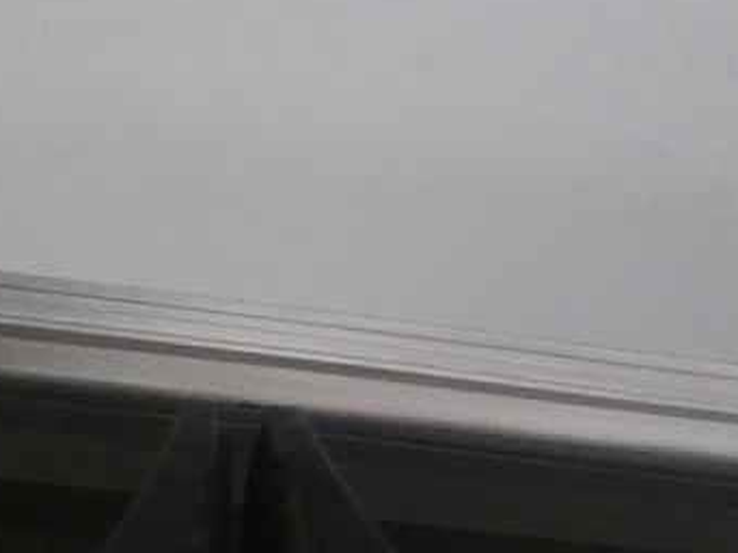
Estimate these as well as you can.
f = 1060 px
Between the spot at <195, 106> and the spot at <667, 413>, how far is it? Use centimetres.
10.1 cm
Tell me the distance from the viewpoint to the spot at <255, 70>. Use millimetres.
195 mm
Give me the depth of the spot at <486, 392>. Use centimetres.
19.3 cm
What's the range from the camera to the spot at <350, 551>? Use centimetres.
8.7 cm
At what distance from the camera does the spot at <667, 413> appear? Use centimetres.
20.1 cm
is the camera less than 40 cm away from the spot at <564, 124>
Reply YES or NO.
YES
